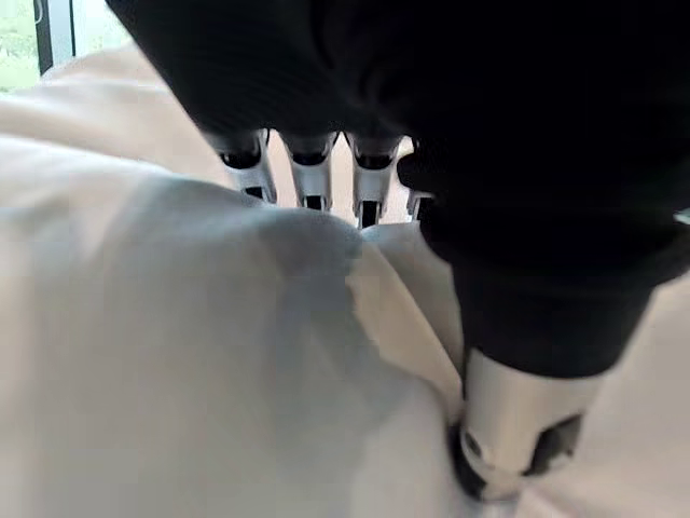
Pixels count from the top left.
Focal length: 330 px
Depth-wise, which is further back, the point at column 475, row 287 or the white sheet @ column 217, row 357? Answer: the white sheet @ column 217, row 357
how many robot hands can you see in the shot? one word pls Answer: One
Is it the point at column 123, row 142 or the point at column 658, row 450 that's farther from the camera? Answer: the point at column 123, row 142
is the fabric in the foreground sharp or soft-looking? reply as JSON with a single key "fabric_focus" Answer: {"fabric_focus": "soft"}
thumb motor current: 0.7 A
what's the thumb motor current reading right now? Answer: 0.7 A
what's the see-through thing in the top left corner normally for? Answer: It's a window, normally used to let in daylight and give a view outside.
